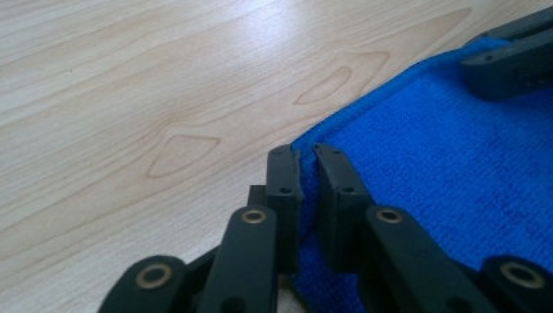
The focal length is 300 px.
<question>Distance of point (x=53, y=158) from the lens? Use a full sentence.</question>
<answer>Point (x=53, y=158) is at a depth of 113 millimeters.</answer>
<question>Distance of point (x=518, y=219) from the lens? Use a full sentence.</question>
<answer>Point (x=518, y=219) is at a depth of 94 millimeters.</answer>
<question>Distance of the hem at (x=309, y=153) from the lens? Use a full sentence.</question>
<answer>The hem at (x=309, y=153) is at a depth of 103 millimeters.</answer>
<question>Distance of point (x=179, y=112) from the lens? Use a full sentence.</question>
<answer>Point (x=179, y=112) is at a depth of 127 millimeters.</answer>
<question>Distance of point (x=270, y=86) from the lens? Use a full sentence.</question>
<answer>Point (x=270, y=86) is at a depth of 137 millimeters.</answer>
<question>Distance of point (x=228, y=53) from the lens? Use a full sentence.</question>
<answer>Point (x=228, y=53) is at a depth of 145 millimeters.</answer>
